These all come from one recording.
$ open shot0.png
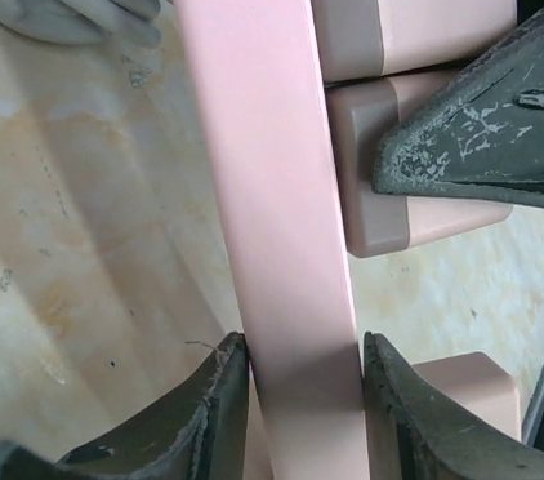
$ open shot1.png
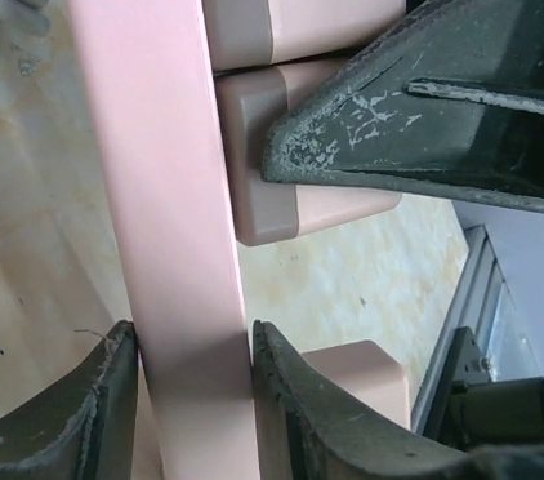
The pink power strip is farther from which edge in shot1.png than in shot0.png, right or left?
right

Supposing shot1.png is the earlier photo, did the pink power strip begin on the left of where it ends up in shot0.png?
yes

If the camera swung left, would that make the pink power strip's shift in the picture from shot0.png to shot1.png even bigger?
no

